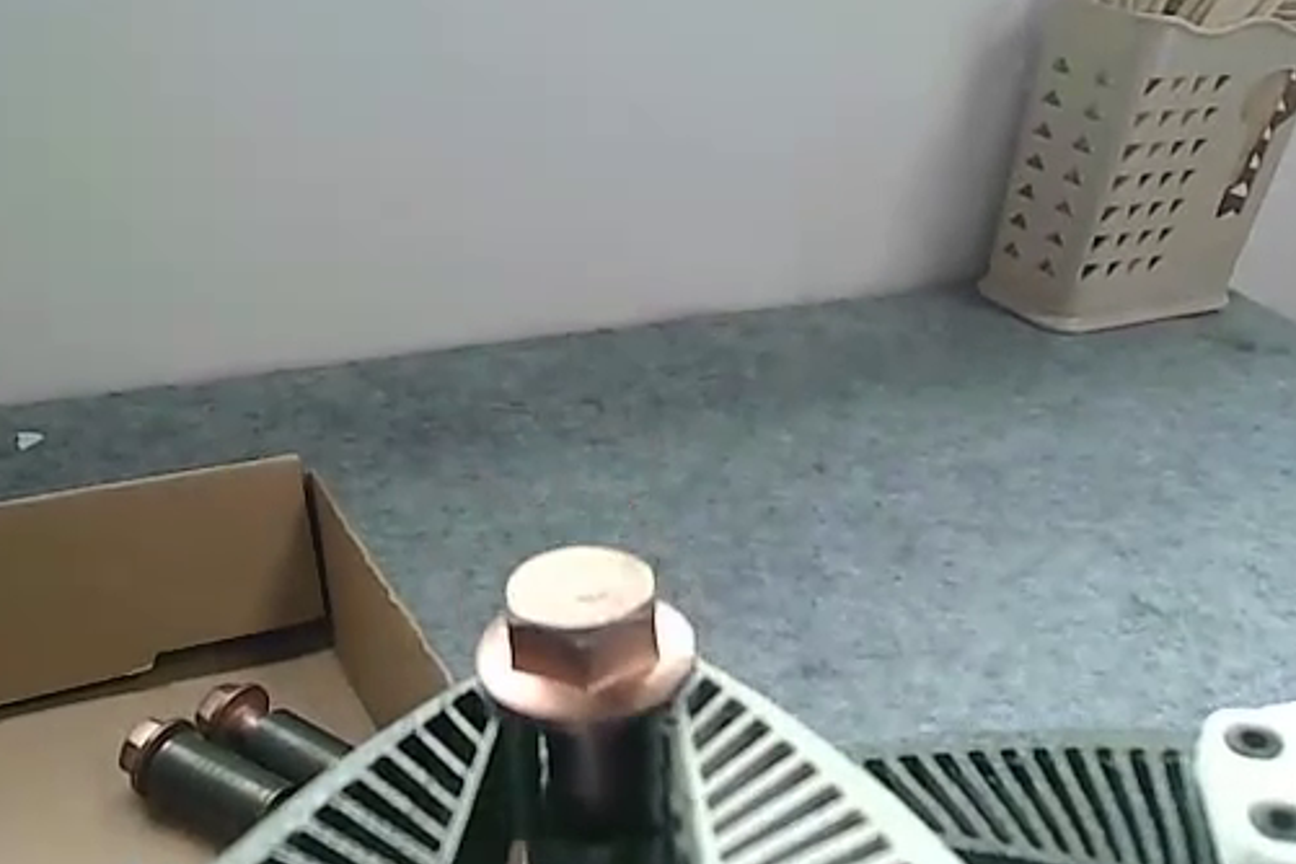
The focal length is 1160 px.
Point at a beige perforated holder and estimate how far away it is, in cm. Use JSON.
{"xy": [1160, 120], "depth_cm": 57.8}
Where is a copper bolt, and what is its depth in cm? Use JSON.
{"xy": [583, 645], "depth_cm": 10.6}
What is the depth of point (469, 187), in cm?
49.5
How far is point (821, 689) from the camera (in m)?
0.359
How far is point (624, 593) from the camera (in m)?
0.110
